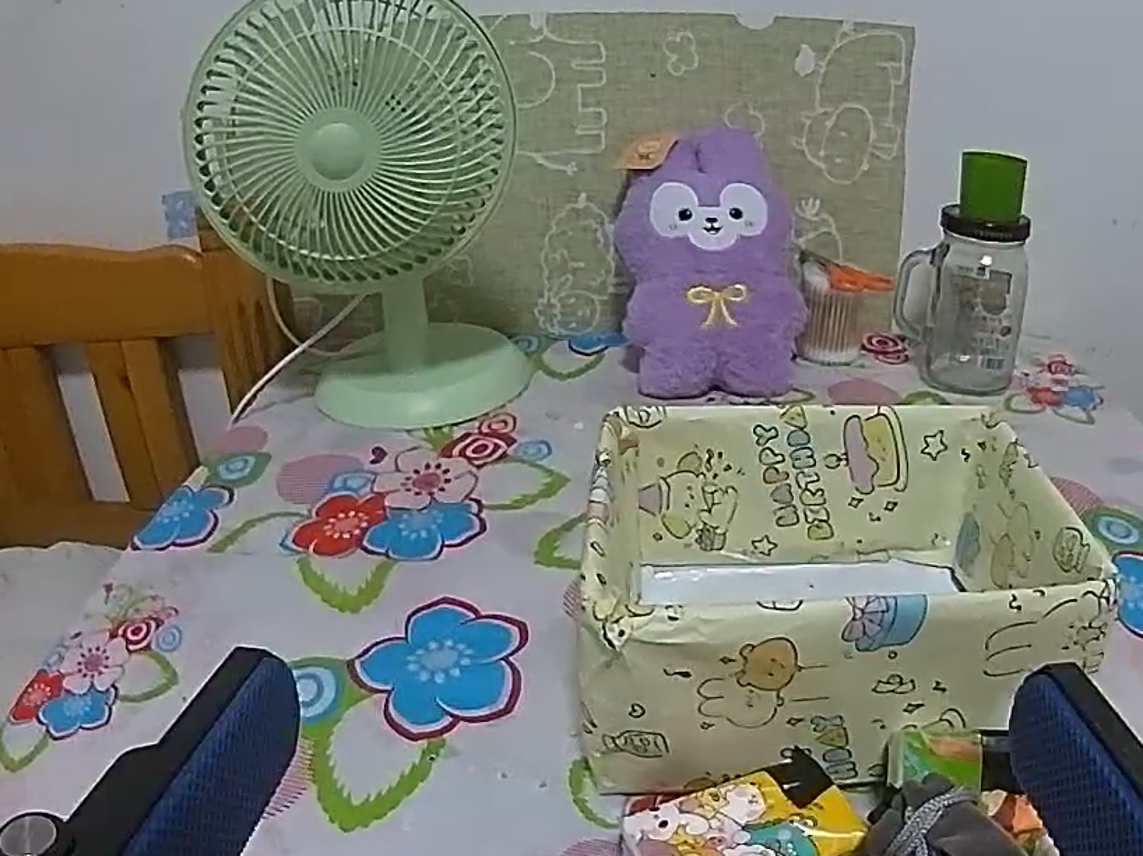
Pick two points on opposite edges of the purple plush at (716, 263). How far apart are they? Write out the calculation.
Physical span ~ 13.6 cm
Edge pixels: (623, 273), (798, 255)
Span in pixels = sqrt((798 - 623)**2 + (273 - 255)**2) = 176 px
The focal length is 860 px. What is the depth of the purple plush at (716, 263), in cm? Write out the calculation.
Depth = focal length * physical span / span in pixels = 860 * 13.6 / 176 = 66.5 cm
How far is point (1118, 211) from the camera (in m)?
0.73
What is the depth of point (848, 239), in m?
0.74
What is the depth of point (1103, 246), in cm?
74.4
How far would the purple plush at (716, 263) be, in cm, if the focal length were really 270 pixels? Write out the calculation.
Depth = focal length * physical span / span in pixels = 270 * 13.6 / 176 = 20.9 cm
